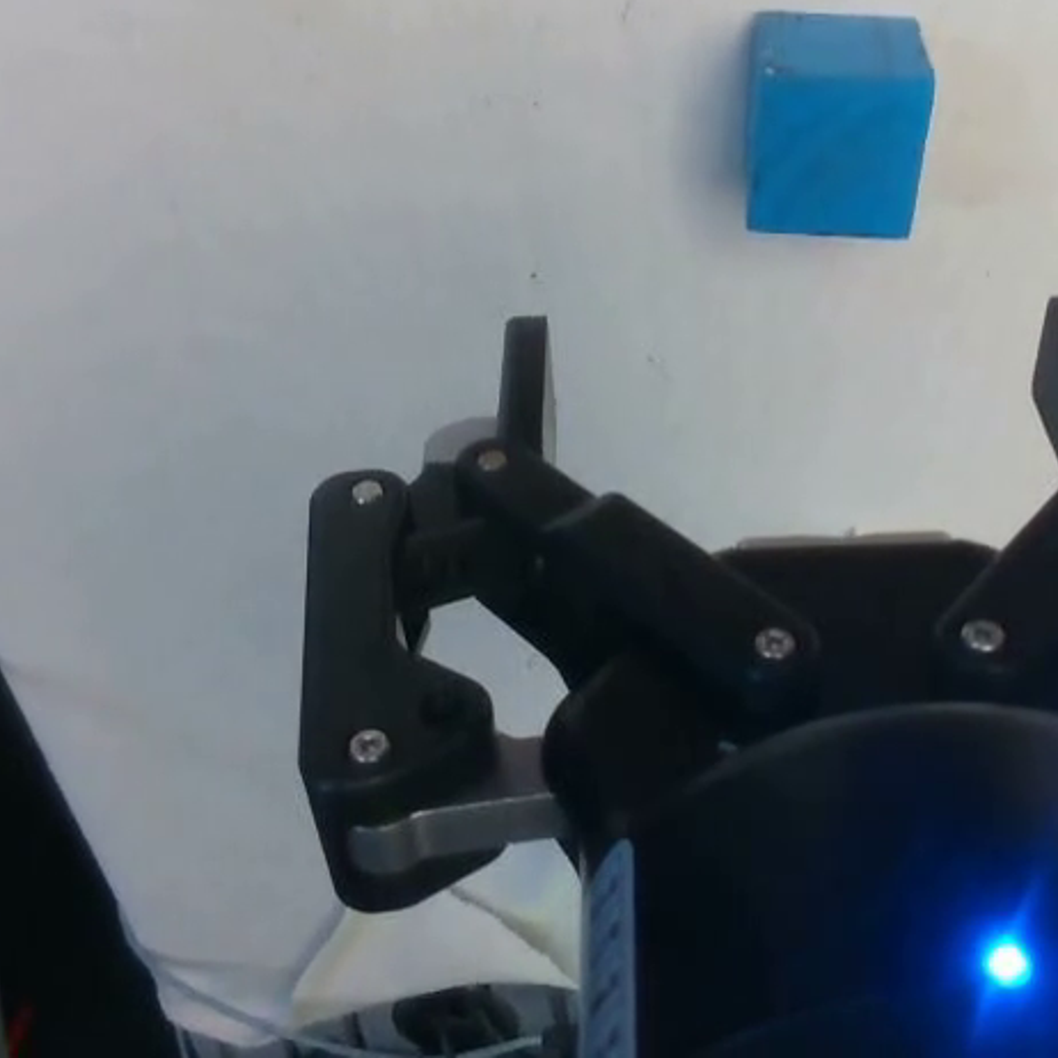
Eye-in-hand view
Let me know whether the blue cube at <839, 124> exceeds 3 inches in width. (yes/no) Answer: no
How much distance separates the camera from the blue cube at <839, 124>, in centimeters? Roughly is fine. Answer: 39 centimeters
